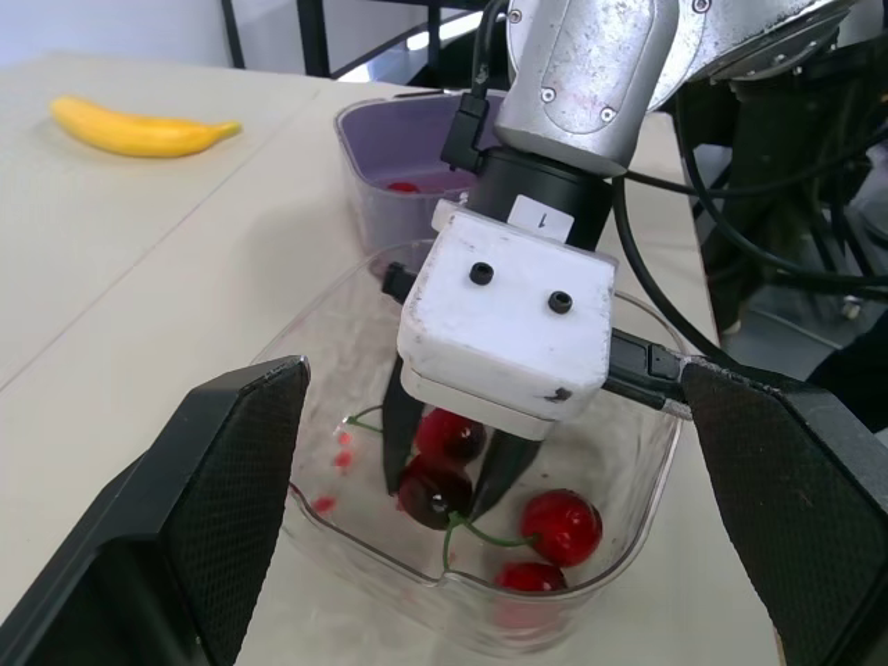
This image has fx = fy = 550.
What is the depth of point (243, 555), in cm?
7.1
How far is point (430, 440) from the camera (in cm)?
24.2
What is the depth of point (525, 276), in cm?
13.6
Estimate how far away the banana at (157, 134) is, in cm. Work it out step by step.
Real span ≈ 15.1 cm
Endpoints: (55, 118), (214, 144)
Span in pixels = √((214 - 55)² + (144 - 118)²) = 161 px
Depth = focal length × real span / span in pixels = 550 × 15.1 / 161 = 51.6 cm
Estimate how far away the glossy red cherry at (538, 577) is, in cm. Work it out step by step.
Real span ≈ 2.6 cm
Endpoints: (496, 577), (564, 577)
Span in pixels = 564 - 496 = 68 px
Depth = focal length × real span / span in pixels = 550 × 2.6 / 68 = 21.0 cm
